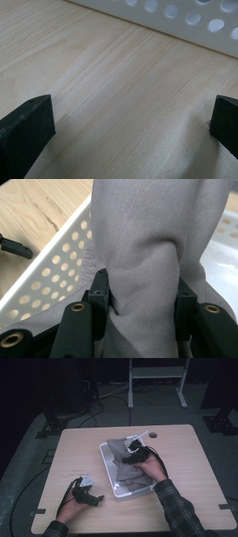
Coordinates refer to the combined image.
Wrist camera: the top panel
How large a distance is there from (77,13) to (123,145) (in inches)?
4.71

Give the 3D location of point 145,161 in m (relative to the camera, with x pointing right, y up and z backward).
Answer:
(0.015, -0.040, -0.090)

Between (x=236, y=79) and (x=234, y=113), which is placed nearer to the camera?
(x=234, y=113)

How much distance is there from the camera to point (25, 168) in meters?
0.06

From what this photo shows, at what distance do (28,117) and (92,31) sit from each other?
0.306 ft

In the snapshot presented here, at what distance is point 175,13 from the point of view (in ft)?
0.37

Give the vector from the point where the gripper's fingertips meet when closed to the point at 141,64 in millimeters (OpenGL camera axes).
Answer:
(8, 26, -6)

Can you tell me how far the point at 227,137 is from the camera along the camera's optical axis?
7.3cm

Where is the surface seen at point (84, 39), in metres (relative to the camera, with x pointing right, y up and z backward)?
(-0.028, 0.040, -0.130)

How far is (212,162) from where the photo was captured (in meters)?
0.09

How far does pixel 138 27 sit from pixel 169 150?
0.325 ft

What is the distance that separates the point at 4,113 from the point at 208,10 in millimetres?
144

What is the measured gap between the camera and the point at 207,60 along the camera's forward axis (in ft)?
0.40

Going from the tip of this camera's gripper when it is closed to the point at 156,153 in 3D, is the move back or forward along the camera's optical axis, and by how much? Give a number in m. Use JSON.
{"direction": "back", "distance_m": 0.022}

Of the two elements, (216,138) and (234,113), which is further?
(216,138)

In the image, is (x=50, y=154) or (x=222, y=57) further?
(x=222, y=57)

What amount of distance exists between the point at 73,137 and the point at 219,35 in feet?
0.38

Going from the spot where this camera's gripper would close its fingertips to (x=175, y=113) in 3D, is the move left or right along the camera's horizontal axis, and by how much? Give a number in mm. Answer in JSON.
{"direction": "right", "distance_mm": 28}

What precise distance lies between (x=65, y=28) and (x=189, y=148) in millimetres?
128

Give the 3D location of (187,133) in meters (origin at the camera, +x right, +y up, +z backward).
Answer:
(0.041, -0.026, -0.097)

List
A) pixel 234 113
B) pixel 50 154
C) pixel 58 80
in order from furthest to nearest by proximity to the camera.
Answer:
pixel 58 80, pixel 50 154, pixel 234 113

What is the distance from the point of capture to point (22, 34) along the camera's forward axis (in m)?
0.13

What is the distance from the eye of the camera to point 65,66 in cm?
11.8

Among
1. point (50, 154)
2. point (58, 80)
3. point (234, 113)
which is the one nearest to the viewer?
point (234, 113)

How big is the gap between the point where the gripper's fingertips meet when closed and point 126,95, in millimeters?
7

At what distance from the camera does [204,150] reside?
9.3 cm

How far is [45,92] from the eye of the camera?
109 millimetres
